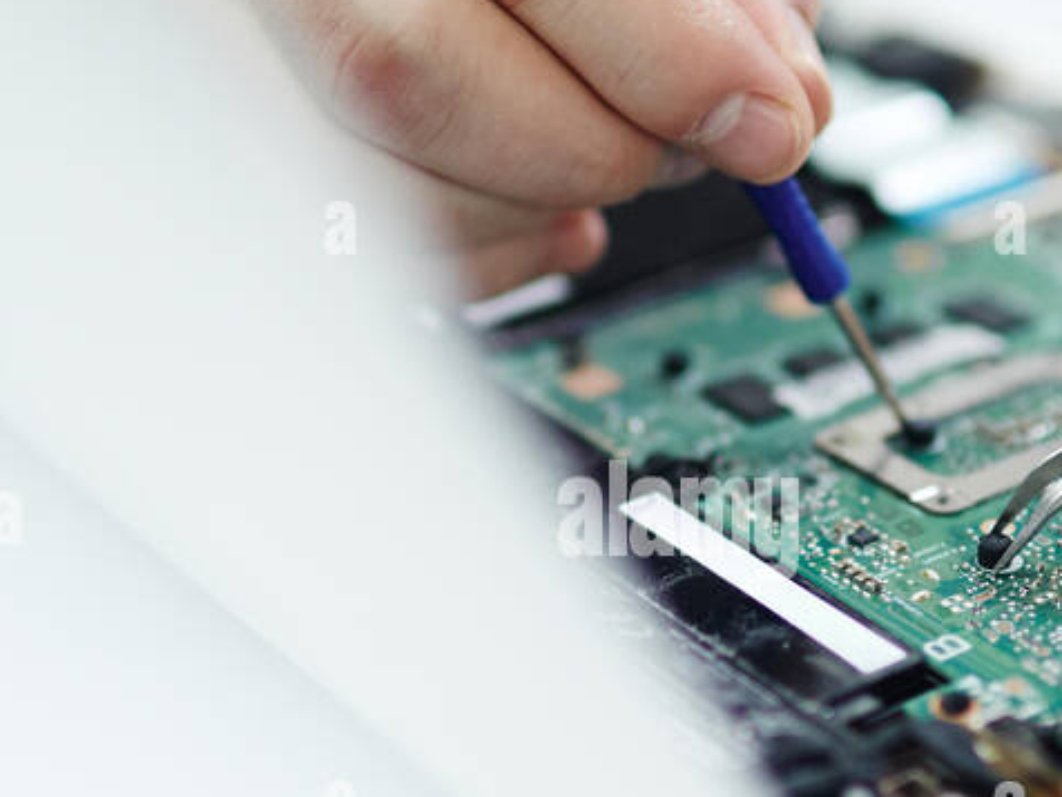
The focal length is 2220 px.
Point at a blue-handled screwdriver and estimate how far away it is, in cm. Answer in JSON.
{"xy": [826, 282], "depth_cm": 32.5}
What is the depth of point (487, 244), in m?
0.347
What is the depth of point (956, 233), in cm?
36.6
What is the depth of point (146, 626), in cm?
30.2
